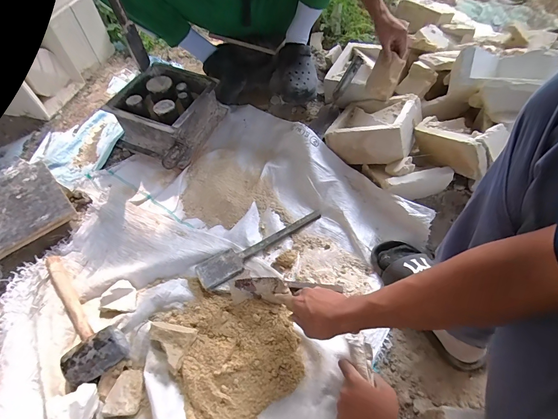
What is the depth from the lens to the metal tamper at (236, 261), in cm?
69.5
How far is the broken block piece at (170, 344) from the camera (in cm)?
57.6
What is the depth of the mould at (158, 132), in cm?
87.6
